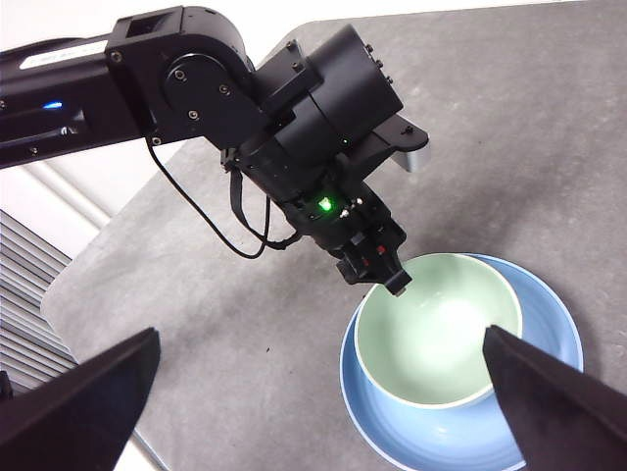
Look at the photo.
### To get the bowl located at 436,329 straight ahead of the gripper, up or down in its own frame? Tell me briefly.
Move down.

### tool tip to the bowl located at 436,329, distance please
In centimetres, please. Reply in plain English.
Straight-line range from the fingertips to the bowl located at 436,329: 31.0 cm.

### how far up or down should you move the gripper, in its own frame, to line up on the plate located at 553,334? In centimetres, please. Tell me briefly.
Shift 13.4 cm down.

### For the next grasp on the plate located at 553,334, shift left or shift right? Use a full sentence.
For alignment with the plate located at 553,334, the direction of travel is right.

